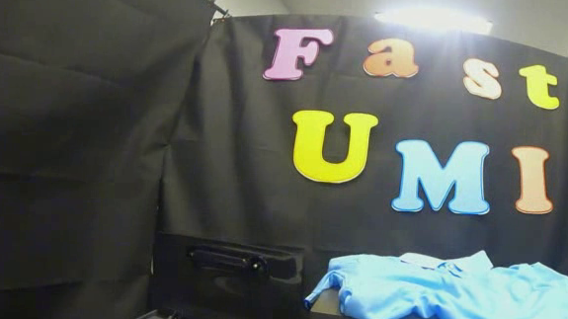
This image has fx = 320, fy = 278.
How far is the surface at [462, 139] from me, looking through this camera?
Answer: 1.059 m
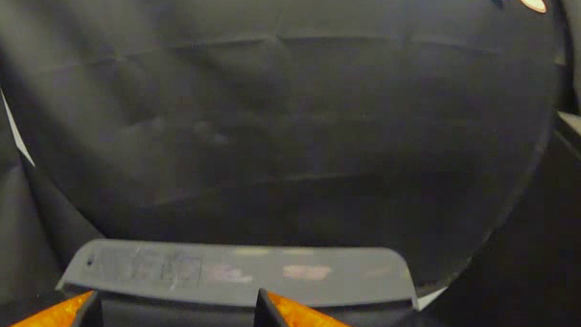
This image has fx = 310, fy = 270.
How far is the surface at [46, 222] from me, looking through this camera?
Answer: 0.536 m
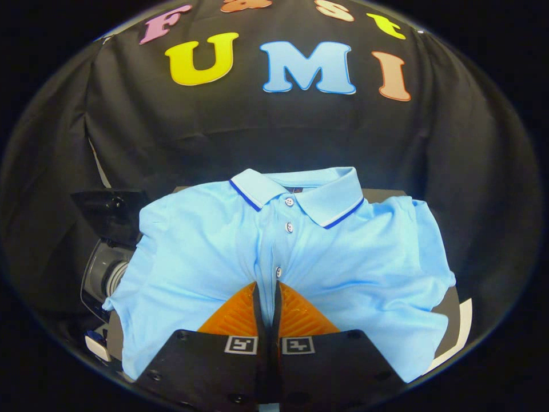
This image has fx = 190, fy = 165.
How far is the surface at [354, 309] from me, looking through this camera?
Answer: 0.119 m
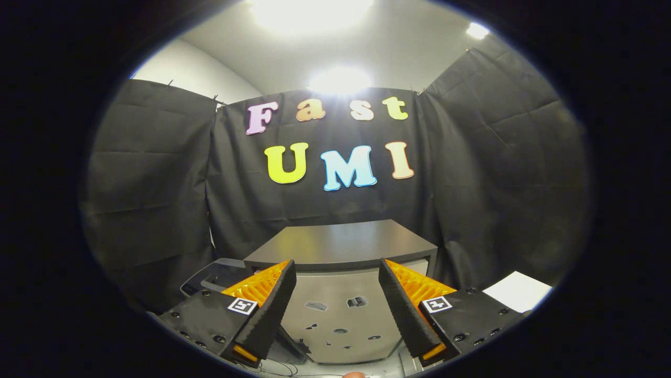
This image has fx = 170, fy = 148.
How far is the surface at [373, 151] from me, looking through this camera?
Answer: 1.122 m
